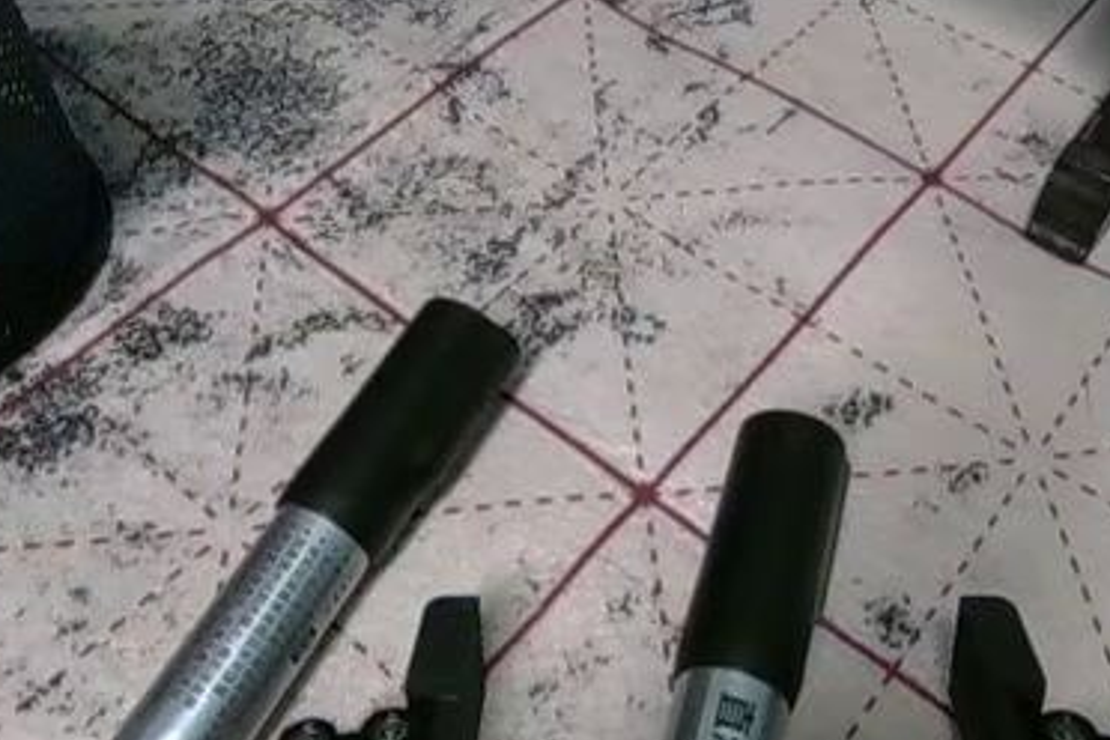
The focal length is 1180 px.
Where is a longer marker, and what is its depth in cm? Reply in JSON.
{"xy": [287, 625], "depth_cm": 17.3}
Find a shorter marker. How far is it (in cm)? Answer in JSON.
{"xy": [747, 637], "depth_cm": 17.0}
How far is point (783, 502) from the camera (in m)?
0.184
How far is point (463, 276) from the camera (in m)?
0.234
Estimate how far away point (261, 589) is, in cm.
17.4
